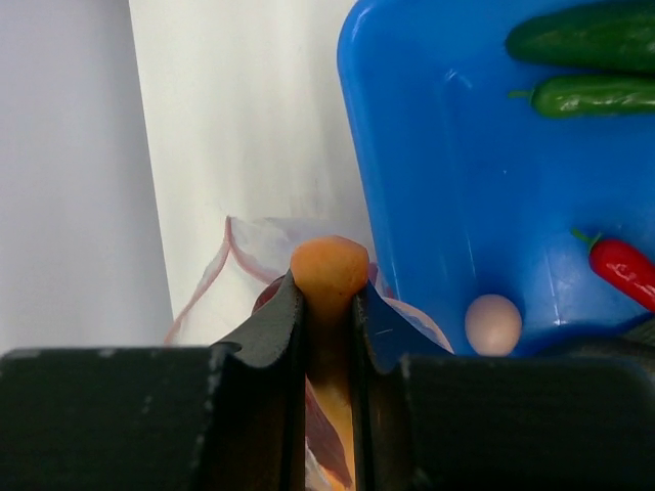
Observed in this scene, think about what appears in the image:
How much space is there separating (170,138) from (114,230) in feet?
0.581

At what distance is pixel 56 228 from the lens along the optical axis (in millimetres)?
565

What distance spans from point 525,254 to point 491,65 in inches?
6.60

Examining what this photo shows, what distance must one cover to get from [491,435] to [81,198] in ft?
2.269

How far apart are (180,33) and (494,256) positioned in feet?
1.755

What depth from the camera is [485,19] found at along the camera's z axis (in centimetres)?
29.4

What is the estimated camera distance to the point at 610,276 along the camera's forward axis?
0.982 feet

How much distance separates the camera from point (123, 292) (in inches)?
25.08

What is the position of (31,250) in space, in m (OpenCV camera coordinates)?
(-0.416, 0.016, 0.536)

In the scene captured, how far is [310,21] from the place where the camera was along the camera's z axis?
1.528 feet

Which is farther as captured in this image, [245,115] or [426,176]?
[245,115]

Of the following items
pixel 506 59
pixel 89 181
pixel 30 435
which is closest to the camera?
pixel 30 435

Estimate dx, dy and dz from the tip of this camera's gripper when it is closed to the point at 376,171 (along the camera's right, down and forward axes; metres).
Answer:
(0.032, -0.066, 0.137)

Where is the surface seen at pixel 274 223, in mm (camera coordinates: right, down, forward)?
(-75, -21, 509)

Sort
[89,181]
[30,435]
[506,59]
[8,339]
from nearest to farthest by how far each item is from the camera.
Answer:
1. [30,435]
2. [506,59]
3. [8,339]
4. [89,181]

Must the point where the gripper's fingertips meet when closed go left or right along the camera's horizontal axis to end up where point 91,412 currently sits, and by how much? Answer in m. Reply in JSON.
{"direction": "left", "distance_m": 0.017}

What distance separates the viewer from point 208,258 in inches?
22.98

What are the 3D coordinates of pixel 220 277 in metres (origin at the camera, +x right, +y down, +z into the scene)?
(-0.160, 0.054, 0.562)

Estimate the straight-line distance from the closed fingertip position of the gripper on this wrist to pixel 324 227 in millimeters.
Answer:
322

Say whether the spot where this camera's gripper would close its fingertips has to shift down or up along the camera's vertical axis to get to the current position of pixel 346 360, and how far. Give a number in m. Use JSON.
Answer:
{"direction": "down", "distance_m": 0.022}

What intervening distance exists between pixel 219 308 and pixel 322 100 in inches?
12.55

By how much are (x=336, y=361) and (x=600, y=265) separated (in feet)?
0.898

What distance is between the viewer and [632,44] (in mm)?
267

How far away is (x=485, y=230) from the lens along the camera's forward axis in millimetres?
367

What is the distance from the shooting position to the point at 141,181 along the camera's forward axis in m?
0.679

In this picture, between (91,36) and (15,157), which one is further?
(91,36)
